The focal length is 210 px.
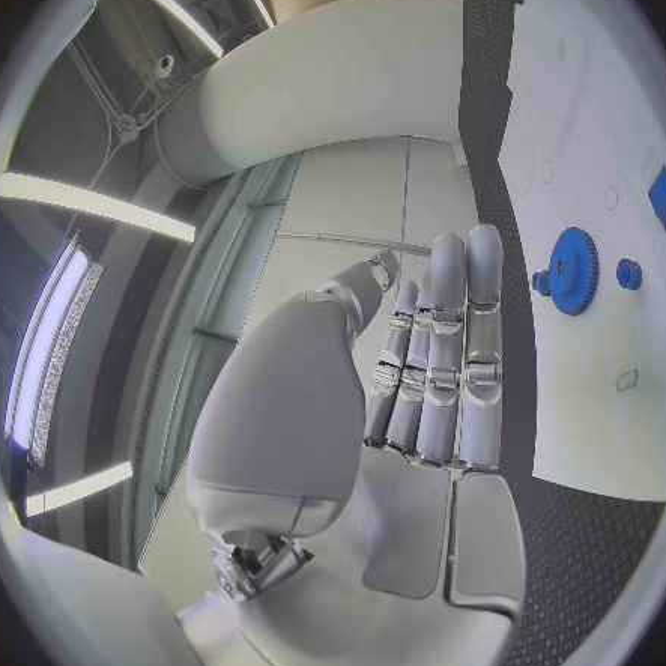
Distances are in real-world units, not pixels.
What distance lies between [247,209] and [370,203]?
1330 mm

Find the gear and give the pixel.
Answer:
(575, 271)

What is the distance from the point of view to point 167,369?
126.8cm

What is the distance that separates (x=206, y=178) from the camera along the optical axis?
5.012ft

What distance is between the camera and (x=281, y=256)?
4.465 ft

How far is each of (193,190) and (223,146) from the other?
0.600m

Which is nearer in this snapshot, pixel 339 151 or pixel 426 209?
pixel 426 209

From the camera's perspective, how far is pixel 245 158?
1408 mm

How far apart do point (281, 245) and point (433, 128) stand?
4.210ft

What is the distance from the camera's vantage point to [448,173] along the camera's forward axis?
1.160 metres

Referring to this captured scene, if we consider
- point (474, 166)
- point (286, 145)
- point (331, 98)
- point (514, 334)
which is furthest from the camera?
point (286, 145)

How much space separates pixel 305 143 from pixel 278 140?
210mm

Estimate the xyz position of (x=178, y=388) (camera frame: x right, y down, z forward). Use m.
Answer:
(-1.261, 0.364, 1.375)

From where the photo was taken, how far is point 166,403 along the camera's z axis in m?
1.261

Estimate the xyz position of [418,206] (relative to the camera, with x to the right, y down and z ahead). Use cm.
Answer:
(56.3, -67.2, 118.0)

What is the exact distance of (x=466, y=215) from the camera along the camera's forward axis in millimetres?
1078

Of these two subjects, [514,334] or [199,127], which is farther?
[199,127]

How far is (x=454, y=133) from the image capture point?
3.271 feet
